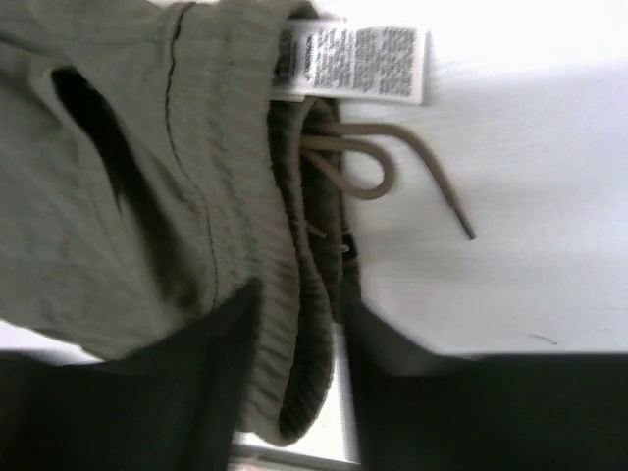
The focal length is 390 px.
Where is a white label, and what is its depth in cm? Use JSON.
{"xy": [353, 61], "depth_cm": 15.3}
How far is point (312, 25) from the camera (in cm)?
15.0
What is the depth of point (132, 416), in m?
0.049
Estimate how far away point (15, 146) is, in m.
0.198
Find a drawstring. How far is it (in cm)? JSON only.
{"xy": [392, 167], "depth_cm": 18.1}
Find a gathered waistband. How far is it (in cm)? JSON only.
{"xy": [289, 295], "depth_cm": 16.6}
